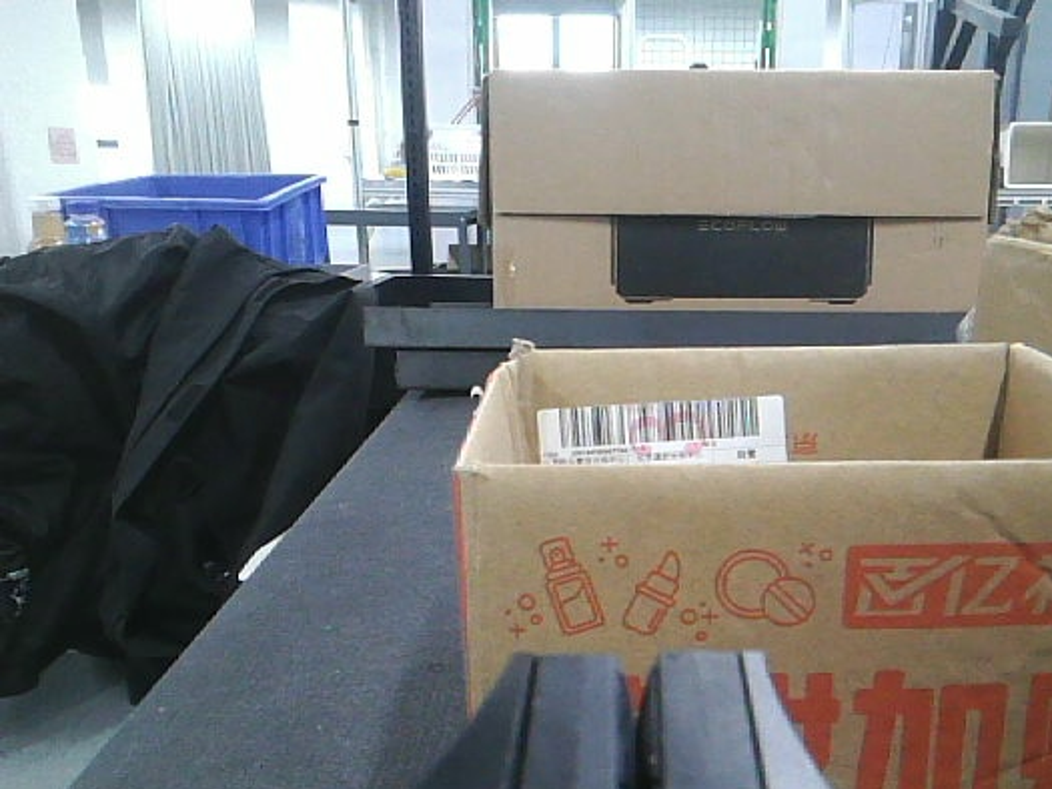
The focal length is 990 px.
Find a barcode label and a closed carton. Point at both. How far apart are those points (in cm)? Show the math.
Barcode label: at (662, 427), depth ≈ 37.7 cm
Closed carton: at (742, 151), depth ≈ 89.4 cm
Difference across the image ≈ 27.1 cm
Depth difference = 89.4 - 37.7 = 51.7 cm
Distance = √(difference across the image² + depth difference²) = √(27.1² + 51.7²) = 58.4 cm
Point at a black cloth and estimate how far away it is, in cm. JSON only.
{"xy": [181, 421], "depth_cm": 99.1}
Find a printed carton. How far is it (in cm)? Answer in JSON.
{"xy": [962, 601], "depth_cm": 24.7}
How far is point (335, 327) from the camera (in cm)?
100.6
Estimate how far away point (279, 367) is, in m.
0.998
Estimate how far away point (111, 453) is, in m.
1.056
